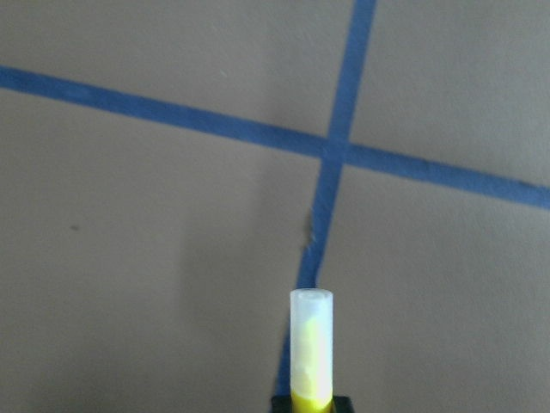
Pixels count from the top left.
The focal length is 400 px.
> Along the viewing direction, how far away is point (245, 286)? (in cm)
It's roughly 18.3 cm from the lens.
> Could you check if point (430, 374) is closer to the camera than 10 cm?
No
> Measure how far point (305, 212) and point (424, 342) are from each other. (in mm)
My estimate is 81 mm.
